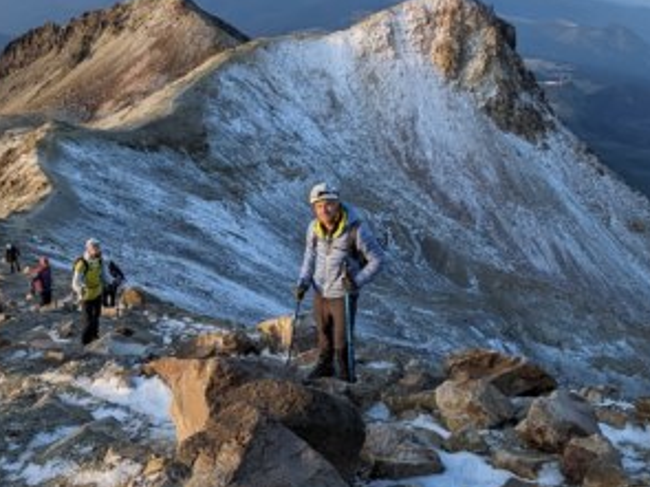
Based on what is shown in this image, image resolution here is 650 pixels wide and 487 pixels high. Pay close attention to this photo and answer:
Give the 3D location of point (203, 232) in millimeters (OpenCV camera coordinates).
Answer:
(-4399, -403, 35013)

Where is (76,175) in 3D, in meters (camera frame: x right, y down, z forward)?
(-8.85, -2.44, 33.90)

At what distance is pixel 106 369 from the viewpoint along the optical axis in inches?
510

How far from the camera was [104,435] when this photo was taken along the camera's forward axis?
10.4 meters

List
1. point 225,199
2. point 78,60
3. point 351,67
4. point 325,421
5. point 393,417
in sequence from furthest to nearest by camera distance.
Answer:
point 78,60
point 351,67
point 225,199
point 393,417
point 325,421

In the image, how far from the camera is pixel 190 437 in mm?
8795

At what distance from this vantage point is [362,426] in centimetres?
910

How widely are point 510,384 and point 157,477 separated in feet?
19.5

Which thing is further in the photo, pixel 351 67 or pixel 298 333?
pixel 351 67

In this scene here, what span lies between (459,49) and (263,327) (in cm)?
5116

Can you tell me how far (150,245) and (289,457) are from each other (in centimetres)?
2248

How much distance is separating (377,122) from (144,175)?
915 inches

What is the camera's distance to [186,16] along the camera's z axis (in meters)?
69.3

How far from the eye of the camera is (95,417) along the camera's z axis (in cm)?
1145

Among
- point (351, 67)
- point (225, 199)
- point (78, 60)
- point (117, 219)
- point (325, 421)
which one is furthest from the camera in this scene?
point (78, 60)

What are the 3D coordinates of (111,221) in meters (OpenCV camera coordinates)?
(-6.82, -0.71, 30.54)

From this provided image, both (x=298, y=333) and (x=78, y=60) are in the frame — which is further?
(x=78, y=60)

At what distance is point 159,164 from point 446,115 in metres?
25.6

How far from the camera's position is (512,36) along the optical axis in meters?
67.4

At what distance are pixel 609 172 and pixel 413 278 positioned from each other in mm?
29249

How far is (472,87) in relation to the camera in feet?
209

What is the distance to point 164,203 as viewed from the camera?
35909mm

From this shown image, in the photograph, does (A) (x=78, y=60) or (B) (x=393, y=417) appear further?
(A) (x=78, y=60)
